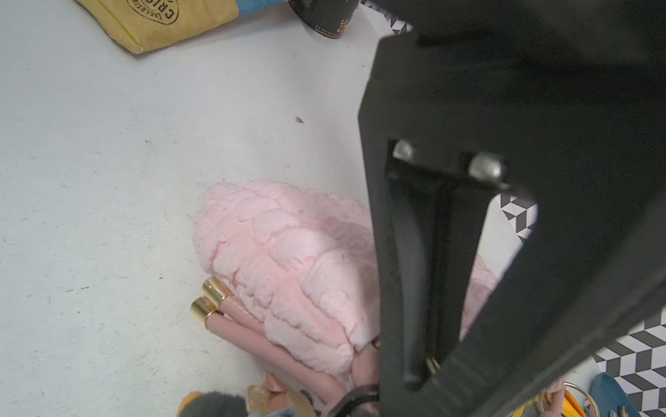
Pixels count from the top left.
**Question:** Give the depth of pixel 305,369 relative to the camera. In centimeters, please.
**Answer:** 11.8

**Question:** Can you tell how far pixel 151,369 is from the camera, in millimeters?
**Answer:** 168

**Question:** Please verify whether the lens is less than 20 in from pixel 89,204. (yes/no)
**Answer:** yes

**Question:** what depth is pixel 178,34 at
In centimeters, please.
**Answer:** 30.4

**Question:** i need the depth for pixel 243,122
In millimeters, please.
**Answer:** 314

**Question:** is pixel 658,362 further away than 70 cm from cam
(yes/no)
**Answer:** no

